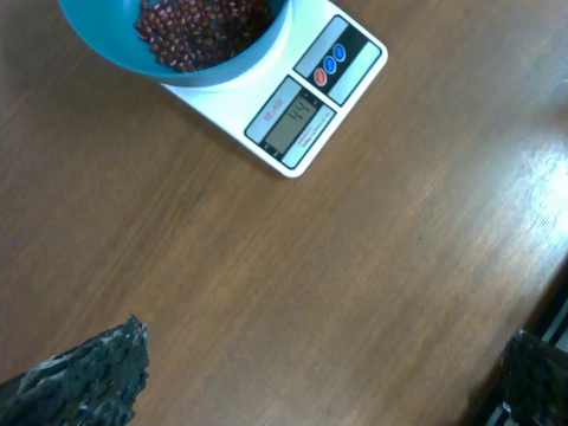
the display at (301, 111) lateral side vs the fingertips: Left.
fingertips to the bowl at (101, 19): 0.316 m.
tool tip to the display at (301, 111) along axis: 0.280 m.
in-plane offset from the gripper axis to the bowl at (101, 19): Left: 0.175 m, up: 0.078 m.
